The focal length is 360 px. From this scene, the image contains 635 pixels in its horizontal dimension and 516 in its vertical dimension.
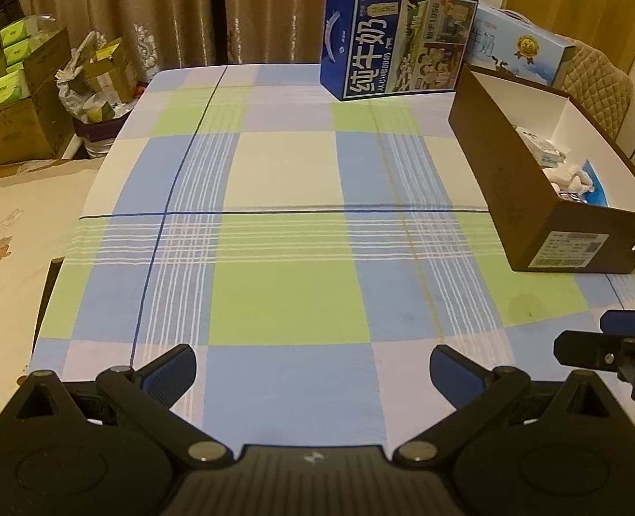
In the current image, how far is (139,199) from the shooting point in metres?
0.423

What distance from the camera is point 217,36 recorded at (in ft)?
4.501

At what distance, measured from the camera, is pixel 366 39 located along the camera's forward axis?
520 mm

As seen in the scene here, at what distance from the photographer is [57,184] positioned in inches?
32.78

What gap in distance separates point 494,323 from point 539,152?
328 mm

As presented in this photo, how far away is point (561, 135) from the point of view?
22.27 inches

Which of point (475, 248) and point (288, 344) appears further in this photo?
point (475, 248)

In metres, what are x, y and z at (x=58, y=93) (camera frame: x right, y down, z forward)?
(-0.882, -0.567, 0.902)

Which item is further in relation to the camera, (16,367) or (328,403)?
(16,367)

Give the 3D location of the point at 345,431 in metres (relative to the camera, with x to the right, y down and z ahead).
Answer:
(0.023, 0.141, 0.270)

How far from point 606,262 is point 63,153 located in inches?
57.95

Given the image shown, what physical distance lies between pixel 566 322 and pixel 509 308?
0.276 ft

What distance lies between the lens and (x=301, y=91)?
0.620m

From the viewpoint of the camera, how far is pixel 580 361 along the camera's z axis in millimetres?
152

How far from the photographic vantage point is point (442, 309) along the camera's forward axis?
0.352 metres

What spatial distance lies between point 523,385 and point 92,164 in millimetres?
1123

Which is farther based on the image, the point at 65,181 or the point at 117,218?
the point at 65,181
